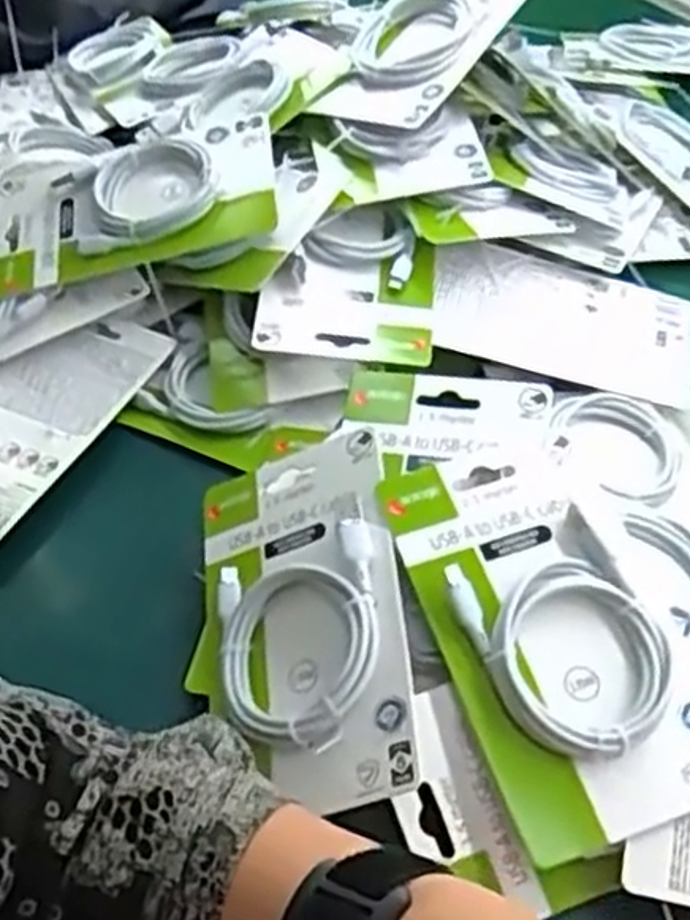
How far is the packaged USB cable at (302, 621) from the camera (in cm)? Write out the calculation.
Edges: (280, 457), (329, 817)
Physical span ≈ 16.1 cm
Span in the image = √((329 - 280)² + (817 - 457)²) = 363 px
Focal length ≈ 1060 px
Depth = focal length · physical span / span in the image = 1060 · 16.1 / 363 = 47.0 cm
